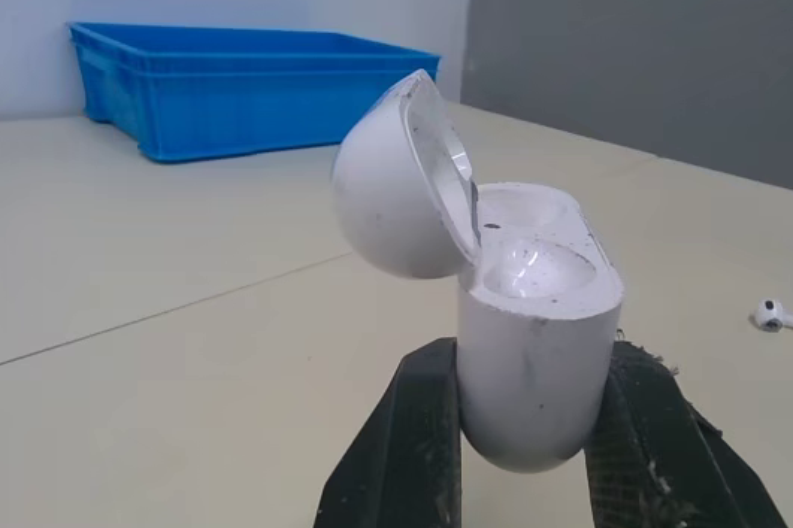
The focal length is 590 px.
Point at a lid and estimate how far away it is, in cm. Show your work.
Pixel: (403, 185)
Edges: (371, 109), (438, 276)
Apparent span = sqrt((438 - 371)^2 + (276 - 109)^2) = 180 px
True span ≈ 2.2 cm
Depth = focal length * true span / apparent span = 590 * 2.2 / 180 = 7.2 cm
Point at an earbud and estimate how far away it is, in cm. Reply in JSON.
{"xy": [772, 316], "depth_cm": 30.2}
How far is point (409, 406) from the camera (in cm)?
7.0
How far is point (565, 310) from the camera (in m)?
0.067
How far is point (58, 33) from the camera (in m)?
0.524
